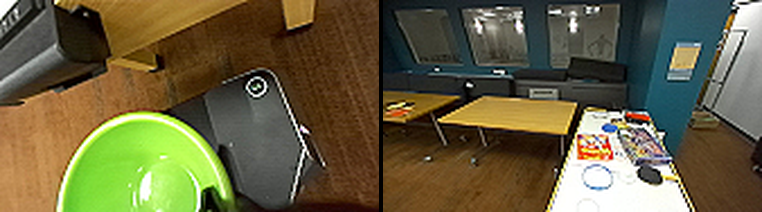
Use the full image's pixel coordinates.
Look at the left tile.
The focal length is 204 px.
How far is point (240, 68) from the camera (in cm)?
87.3
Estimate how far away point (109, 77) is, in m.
1.334
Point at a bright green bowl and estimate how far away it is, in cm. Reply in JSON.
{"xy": [143, 170], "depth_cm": 17.7}
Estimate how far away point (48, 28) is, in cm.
18.5
